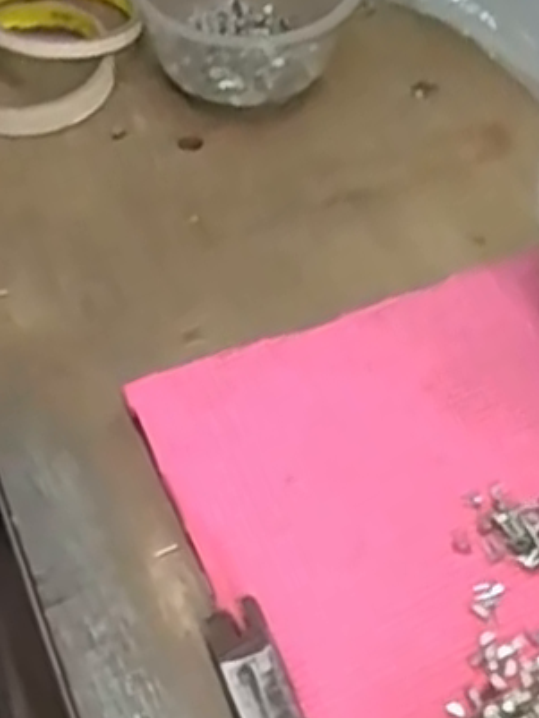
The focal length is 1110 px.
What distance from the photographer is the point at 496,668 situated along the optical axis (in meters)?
0.386

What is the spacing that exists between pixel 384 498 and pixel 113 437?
0.367 ft

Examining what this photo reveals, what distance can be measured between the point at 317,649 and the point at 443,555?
0.061 meters

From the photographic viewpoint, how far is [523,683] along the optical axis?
1.256ft

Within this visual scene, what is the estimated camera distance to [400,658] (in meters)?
0.389

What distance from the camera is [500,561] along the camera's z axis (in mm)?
411

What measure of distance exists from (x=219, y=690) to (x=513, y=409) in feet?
0.531

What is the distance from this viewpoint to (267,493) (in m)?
0.424

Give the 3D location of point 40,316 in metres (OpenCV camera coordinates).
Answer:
(-0.100, -0.019, 0.488)

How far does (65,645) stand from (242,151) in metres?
0.259

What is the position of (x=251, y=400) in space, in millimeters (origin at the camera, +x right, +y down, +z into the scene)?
(-7, 17, 447)

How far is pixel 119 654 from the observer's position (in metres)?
0.401

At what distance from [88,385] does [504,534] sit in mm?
180

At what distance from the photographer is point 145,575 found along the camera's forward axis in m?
0.416

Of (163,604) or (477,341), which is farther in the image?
(477,341)

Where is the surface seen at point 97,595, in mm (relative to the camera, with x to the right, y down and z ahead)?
(-63, 87, 413)

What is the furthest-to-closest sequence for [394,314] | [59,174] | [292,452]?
[59,174] → [394,314] → [292,452]

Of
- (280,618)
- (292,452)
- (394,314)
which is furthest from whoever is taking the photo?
(394,314)

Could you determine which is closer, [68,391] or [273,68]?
[68,391]

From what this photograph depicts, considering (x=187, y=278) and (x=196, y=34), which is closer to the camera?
(x=187, y=278)

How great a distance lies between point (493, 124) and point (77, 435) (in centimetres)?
27.2

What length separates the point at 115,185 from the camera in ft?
1.710

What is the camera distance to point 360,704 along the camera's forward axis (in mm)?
379
